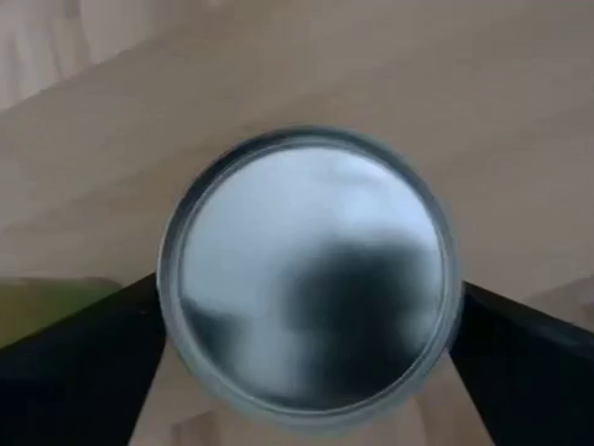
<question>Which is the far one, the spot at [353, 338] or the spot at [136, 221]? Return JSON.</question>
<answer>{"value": "spot at [136, 221]"}</answer>
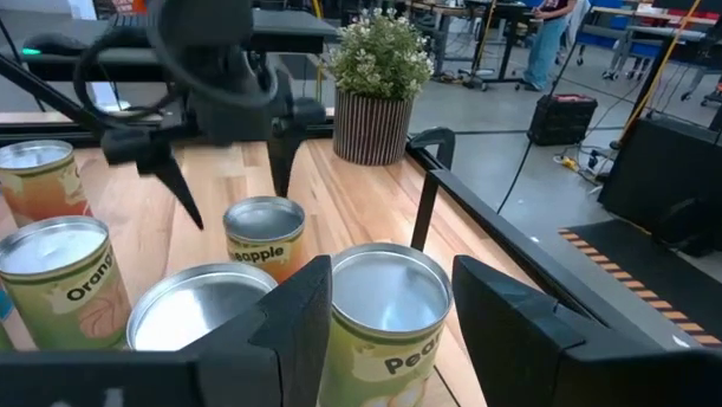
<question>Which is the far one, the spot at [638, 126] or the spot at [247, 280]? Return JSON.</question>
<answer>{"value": "spot at [638, 126]"}</answer>
